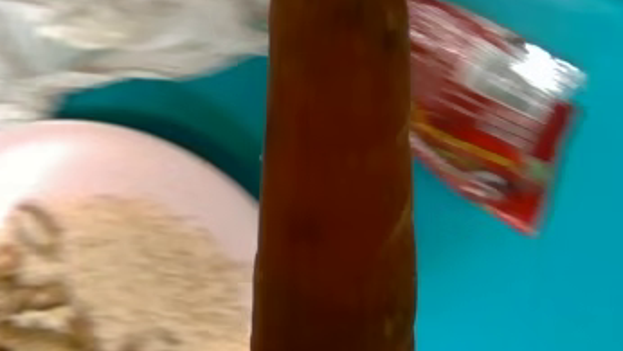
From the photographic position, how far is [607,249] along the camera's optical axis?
23.0cm

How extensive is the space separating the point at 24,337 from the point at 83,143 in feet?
0.325

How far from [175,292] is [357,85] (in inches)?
7.61

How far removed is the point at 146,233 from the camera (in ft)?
0.787

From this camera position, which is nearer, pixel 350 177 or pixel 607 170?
pixel 350 177

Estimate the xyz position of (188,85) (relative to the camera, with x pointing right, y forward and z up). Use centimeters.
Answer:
(-4.7, 22.9, 3.4)

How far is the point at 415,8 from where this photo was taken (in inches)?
8.24

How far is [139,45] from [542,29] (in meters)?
0.139

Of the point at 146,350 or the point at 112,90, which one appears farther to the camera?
the point at 146,350

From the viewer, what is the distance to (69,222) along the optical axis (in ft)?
0.798

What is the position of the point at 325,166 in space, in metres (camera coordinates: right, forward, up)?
(0.002, 0.073, 0.001)

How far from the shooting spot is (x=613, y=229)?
22.8cm

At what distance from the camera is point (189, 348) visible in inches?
9.97

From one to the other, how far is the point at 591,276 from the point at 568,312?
0.018 meters

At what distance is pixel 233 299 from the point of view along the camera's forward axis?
24.5cm

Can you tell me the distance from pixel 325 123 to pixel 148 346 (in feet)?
0.693

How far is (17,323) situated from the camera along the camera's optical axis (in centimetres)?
25.4

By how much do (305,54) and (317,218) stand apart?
0.020 meters

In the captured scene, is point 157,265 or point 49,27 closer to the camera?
point 49,27

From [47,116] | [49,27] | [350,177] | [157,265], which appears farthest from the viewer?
[157,265]

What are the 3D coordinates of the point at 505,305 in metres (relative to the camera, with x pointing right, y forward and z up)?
(0.081, 0.241, -0.055)

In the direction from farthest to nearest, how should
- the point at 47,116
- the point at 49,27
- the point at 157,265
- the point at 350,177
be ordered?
the point at 157,265, the point at 47,116, the point at 49,27, the point at 350,177

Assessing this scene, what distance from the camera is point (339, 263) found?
72 millimetres
